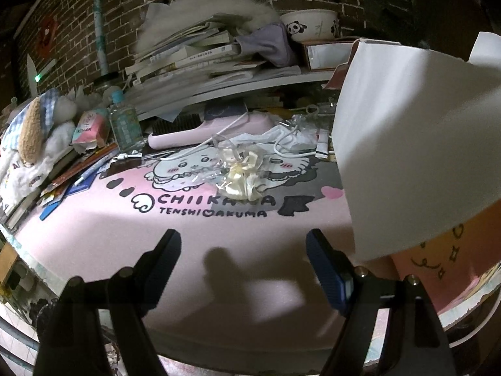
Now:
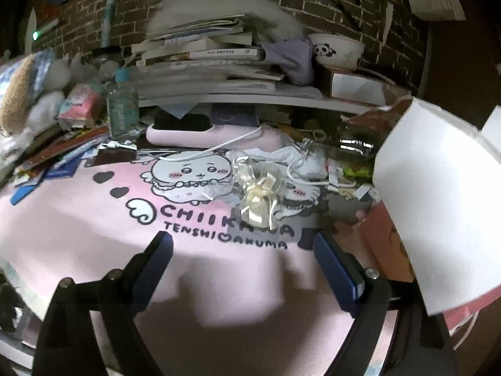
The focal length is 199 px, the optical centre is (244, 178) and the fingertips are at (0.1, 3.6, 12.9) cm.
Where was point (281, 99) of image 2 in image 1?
[260, 83]
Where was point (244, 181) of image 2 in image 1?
[227, 163]
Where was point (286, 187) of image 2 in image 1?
[272, 162]
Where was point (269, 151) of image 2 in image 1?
[258, 134]
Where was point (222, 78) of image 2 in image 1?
[205, 79]
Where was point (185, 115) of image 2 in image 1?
[176, 118]
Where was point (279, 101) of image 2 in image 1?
[258, 86]
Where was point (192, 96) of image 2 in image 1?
[181, 101]
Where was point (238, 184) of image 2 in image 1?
[224, 166]
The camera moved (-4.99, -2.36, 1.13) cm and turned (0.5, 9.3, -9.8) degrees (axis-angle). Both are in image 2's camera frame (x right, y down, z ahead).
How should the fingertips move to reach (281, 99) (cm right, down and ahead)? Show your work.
In image 1: (260, 83)
Lens distortion: small
Corrected for the turn = (260, 83) rotated by (-0.5, -9.3, 9.8) degrees = (243, 87)
Disparity in x = 243 - 281 = -38 px
Pixels from centre = 243 - 244 = -1 px
Depth = (focal length * move right - pixels from centre * move ahead) / disparity = (199 * (-4.99) - (-1) * 1.13) / (-38) = (-993.01 - (-1.13)) / (-38) = -991.88 / (-38) = 26.1 cm
Right of the camera: about 5.3 cm
Down from the camera: about -11.1 cm
From the fingertips = (right, down, depth) - fingertips = (5.3, -11.1, 26.1) - (0.1, 3.6, 12.9) = (5.2, -14.7, 13.2) cm
Is that point where the fingertips would close? no
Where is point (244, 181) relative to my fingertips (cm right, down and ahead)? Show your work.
In image 1: (227, 163)
Lens distortion: small
Corrected for the turn = (227, 163) rotated by (-0.5, -9.3, 9.8) degrees = (197, 159)
Disparity in x = 197 - 244 = -47 px
Pixels from centre = 197 - 244 = -47 px
Depth = (focal length * move right - pixels from centre * move ahead) / disparity = (199 * (-4.99) - (-47) * 1.13) / (-47) = (-993.01 - (-53.11)) / (-47) = -939.9 / (-47) = 20.0 cm
Right of the camera = (x - centre x) * depth / focal length = (244 - 244) * 20.0 / 199 = 0.0 cm
Down from the camera = (y - centre y) * depth / focal length = (181 - 178) * 20.0 / 199 = 0.3 cm
From the fingertips = (right, down, depth) - fingertips = (0.0, 0.3, 20.0) - (0.1, 3.6, 12.9) = (-0.1, -3.3, 7.1) cm
Is that point where the fingertips would close? no
